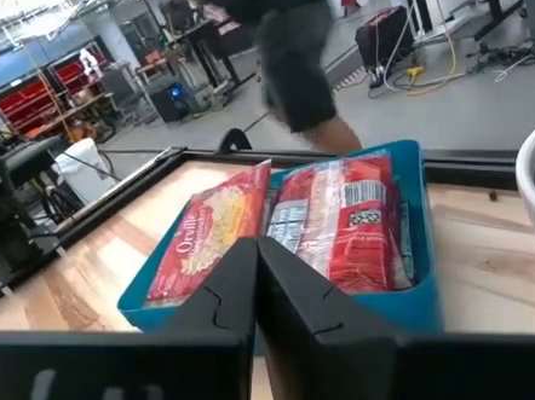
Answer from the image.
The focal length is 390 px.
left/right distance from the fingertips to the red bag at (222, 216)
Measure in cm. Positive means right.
-0.6
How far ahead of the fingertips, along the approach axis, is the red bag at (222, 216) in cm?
24.1
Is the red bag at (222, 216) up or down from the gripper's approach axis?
down
